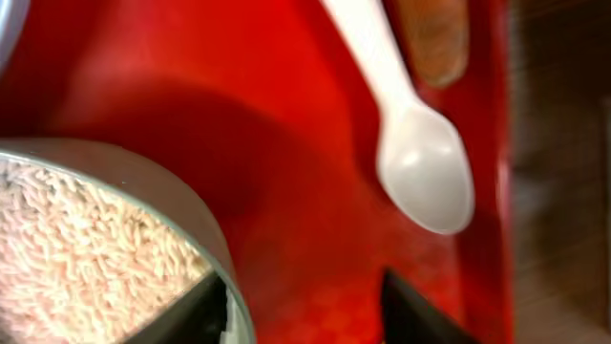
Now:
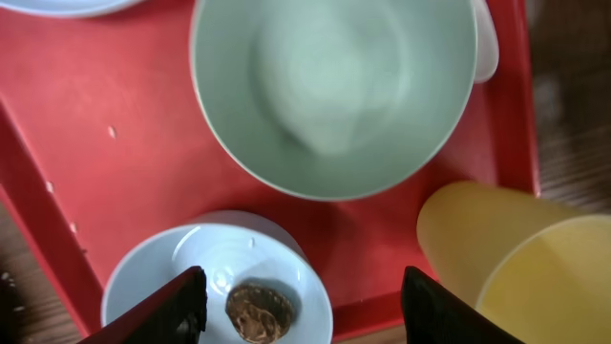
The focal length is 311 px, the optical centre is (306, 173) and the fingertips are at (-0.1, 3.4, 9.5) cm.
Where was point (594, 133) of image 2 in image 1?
[570, 251]
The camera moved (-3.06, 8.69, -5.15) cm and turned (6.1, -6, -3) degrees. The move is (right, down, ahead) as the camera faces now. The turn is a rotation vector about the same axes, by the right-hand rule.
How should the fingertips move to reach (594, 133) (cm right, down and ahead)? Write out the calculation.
In image 1: (570, 251)
Lens distortion: small
Corrected for the turn = (570, 251) rotated by (-6.1, 6, 3) degrees = (638, 315)
Disparity in y = 315 - 133 = 182 px
Pixels from centre = 315 - 173 = 142 px
Depth = (focal length * move down - pixels from centre * move ahead) / disparity = (311 * 8.69 - 142 * (-5.15)) / 182 = (2702.59 - (-731.3)) / 182 = 3433.89 / 182 = 18.9 cm
Right of the camera: about 17.8 cm
Down from the camera: about -2.4 cm
From the fingertips = (right, down, depth) - fingertips = (17.8, -2.4, 18.9) - (-0.1, 3.4, 9.5) = (17.9, -5.8, 9.4) cm
Between the fingers? no
